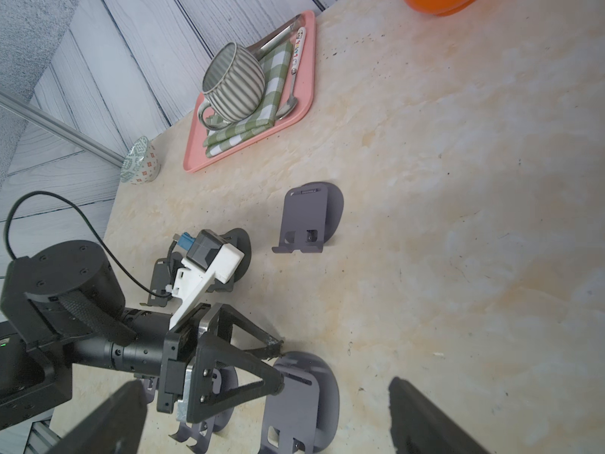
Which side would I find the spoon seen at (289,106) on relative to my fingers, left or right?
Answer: right
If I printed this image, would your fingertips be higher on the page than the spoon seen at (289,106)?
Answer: no
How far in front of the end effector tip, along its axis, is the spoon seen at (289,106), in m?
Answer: 0.37
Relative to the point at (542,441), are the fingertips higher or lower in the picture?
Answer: higher
